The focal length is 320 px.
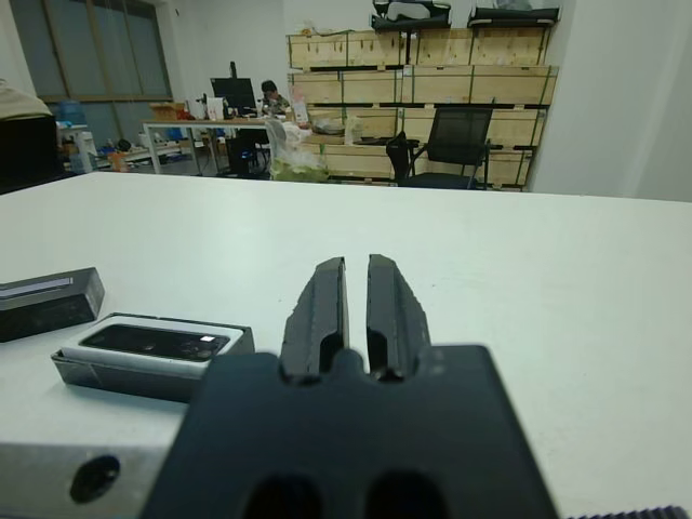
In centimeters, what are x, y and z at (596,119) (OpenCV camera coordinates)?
(139.3, -92.0, 184.6)

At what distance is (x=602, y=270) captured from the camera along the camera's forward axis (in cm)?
32.5

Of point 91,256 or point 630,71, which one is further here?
point 630,71

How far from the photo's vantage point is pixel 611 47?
168.1 centimetres

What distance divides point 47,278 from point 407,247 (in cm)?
34.7

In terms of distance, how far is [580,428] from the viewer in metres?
0.170

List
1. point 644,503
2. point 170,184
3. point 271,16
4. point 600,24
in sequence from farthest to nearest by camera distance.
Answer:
point 271,16 → point 600,24 → point 170,184 → point 644,503

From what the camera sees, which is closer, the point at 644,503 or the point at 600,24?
the point at 644,503

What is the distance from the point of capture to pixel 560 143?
2.077 metres

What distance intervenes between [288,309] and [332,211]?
11.07 inches

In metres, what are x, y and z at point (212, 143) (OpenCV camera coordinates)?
(-1.551, -1.437, 3.434)

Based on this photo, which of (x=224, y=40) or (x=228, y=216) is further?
(x=224, y=40)

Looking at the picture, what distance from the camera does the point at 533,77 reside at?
2.152 metres

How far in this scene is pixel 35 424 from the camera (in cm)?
17.0

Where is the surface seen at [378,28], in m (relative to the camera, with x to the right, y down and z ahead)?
(0.154, -1.759, 2.255)

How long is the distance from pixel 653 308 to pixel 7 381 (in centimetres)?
48.2

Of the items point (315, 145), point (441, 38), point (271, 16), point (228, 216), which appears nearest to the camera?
point (228, 216)

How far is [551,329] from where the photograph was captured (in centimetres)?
24.4

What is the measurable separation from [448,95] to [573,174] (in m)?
1.018

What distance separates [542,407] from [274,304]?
208 millimetres

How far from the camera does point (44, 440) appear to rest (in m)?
0.162

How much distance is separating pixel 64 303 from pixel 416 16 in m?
2.725

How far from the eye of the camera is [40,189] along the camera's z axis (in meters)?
0.669
